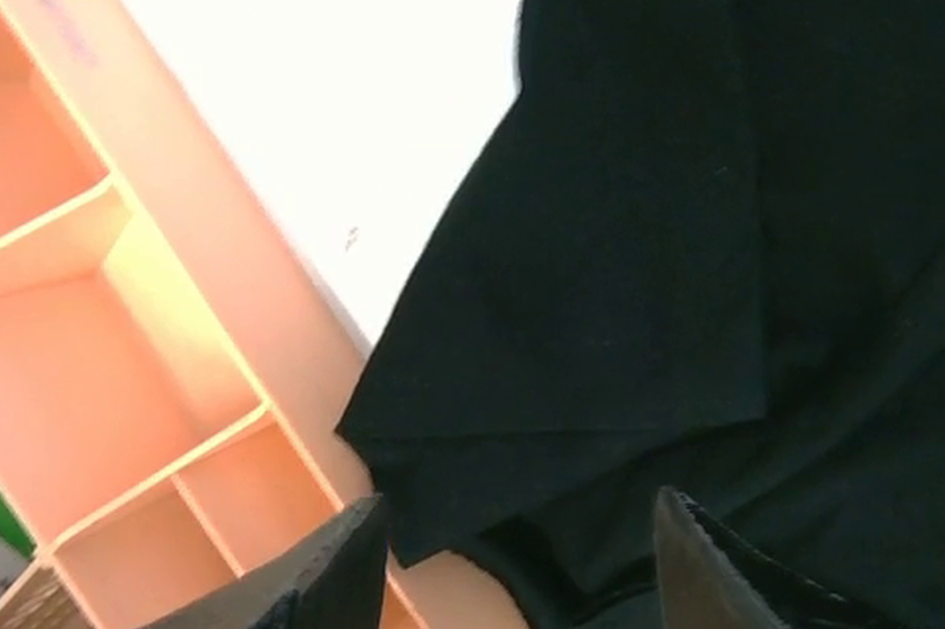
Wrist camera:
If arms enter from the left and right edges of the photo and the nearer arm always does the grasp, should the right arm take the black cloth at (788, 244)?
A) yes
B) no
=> A)
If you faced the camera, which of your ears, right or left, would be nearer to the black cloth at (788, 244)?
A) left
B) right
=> A)
